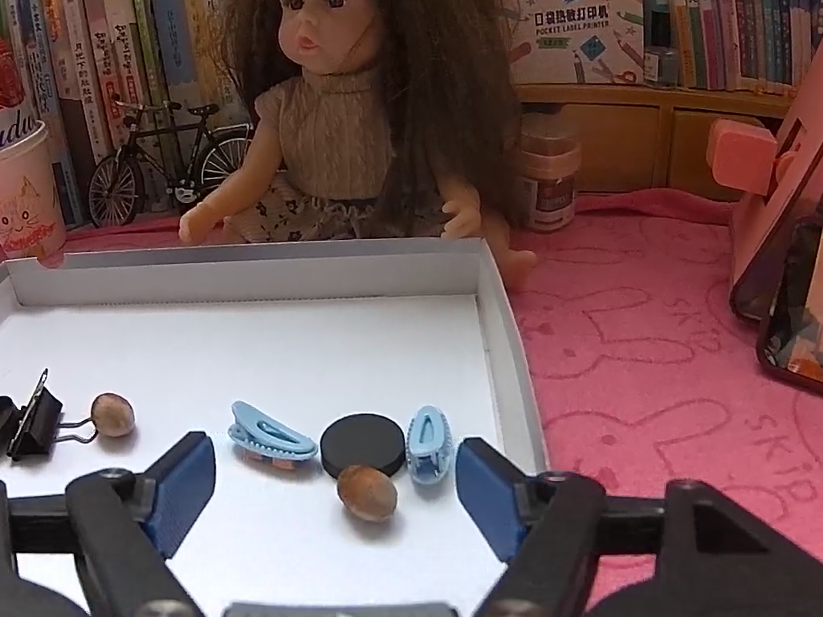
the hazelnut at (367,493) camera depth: 0.195 meters
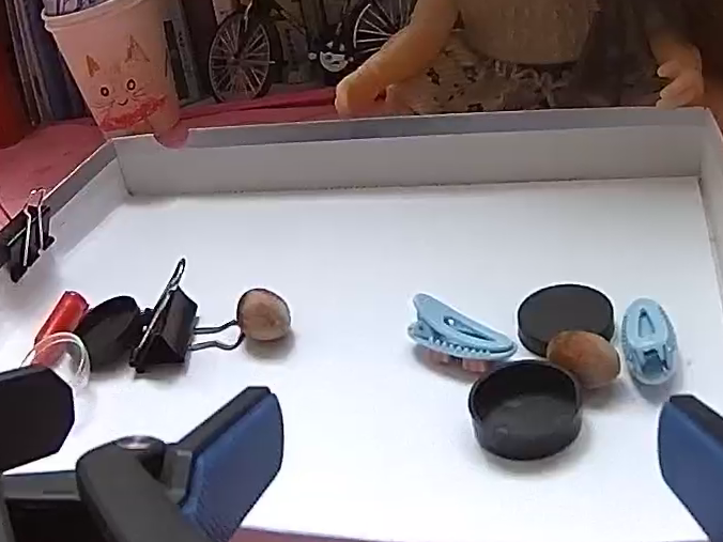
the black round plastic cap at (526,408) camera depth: 0.235 meters
